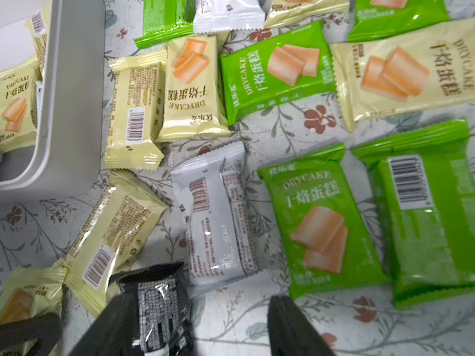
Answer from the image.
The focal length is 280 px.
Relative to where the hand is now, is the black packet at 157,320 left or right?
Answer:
left
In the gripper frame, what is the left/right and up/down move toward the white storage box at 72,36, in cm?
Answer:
10.5 cm left / 6.5 cm up
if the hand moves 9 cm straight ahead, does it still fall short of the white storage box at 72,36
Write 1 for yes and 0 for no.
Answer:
1
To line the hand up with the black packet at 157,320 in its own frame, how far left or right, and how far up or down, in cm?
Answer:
2.7 cm left / 6.1 cm down
